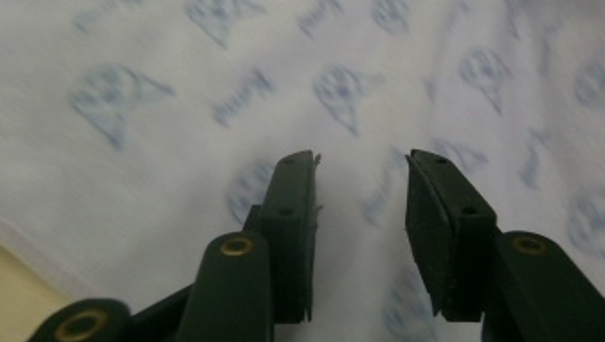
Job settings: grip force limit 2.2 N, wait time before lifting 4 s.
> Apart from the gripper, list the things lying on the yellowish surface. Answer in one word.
cloth
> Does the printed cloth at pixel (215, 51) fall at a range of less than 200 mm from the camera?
Yes.
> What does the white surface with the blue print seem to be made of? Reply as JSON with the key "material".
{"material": "fabric"}
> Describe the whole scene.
A white sheet with a repeated pale blue pattern of small drawings and lettering fills most of the view. Two dark gripper fingers reach in from the bottom with a gap between them. A bit of a yellowish surface shows at the lower left corner.
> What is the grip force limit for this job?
2.2 N
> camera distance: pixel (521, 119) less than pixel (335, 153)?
No.
